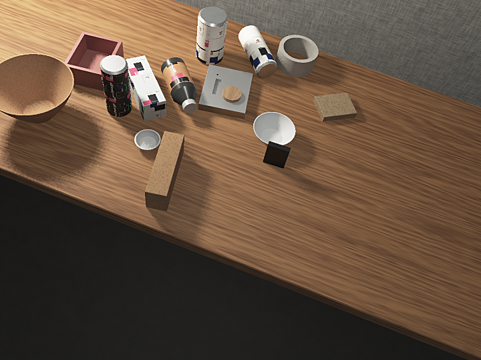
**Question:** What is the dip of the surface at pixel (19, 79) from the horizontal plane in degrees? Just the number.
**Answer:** 58

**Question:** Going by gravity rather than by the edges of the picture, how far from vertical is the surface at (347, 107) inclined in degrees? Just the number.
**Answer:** 90

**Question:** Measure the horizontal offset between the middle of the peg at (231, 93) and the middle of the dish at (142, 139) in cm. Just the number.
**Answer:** 22

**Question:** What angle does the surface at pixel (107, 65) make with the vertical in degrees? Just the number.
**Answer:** 89

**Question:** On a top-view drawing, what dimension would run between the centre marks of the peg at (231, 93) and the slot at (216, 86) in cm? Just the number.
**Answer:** 4

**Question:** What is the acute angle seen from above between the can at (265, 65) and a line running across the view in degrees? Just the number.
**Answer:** 70

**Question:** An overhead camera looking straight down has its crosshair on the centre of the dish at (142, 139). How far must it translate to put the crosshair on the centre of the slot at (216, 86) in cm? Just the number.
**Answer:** 21

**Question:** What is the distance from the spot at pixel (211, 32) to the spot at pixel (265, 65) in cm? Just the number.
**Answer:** 14

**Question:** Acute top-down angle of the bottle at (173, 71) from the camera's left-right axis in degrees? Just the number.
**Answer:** 69

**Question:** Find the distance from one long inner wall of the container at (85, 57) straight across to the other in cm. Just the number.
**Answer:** 8

